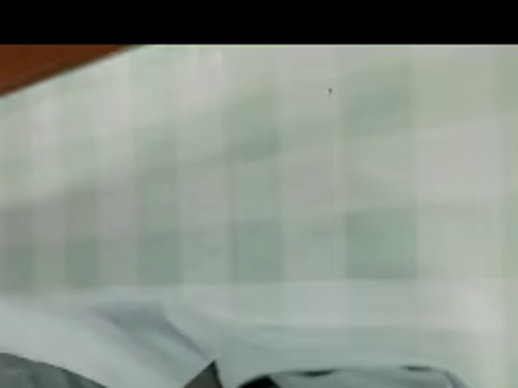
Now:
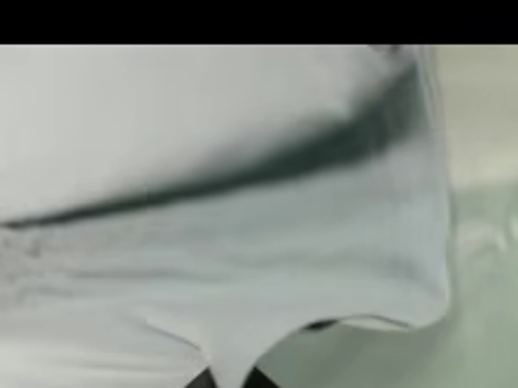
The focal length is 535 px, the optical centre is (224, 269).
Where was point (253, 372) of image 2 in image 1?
on the gripper
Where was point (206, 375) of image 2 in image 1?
on the gripper
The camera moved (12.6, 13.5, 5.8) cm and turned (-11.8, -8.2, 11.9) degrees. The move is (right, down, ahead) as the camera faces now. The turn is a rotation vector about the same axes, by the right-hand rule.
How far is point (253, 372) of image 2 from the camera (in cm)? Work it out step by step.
In image 1: it moves with the camera, so can't triangulate
Depth by eye ≈ 18.0 cm
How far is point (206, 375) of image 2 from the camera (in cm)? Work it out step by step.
In image 1: it moves with the camera, so can't triangulate
Depth by eye ≈ 17.7 cm
